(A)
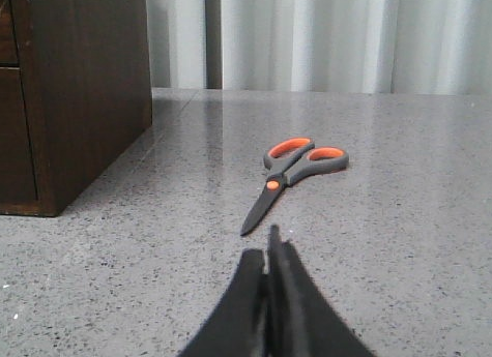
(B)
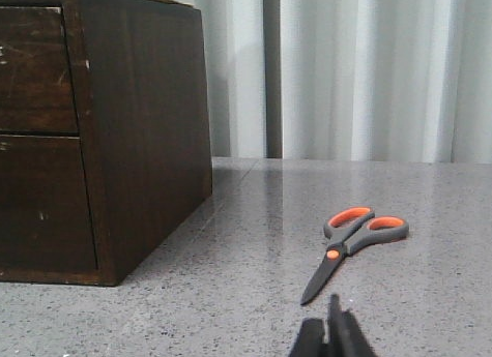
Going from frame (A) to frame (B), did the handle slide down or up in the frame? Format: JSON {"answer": "down"}
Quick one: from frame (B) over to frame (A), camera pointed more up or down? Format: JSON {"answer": "down"}
